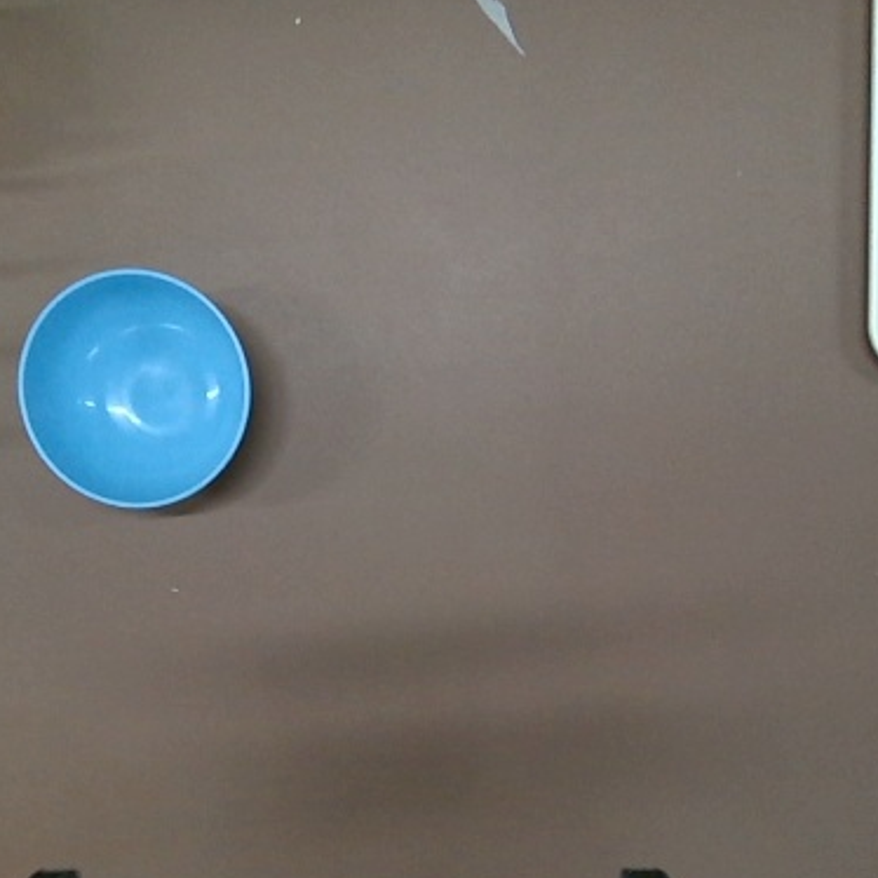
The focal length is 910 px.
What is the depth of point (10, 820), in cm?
60.8
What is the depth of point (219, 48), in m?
0.541
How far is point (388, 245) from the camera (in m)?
0.550
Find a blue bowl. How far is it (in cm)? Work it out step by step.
Pixel: (134, 383)
Endpoints: (134, 271), (134, 508)
Apparent size = 508 - 271 = 237 px
Real size: about 13.6 cm
Depth = focal length * real size / apparent size = 910 * 13.6 / 237 = 52.2 cm
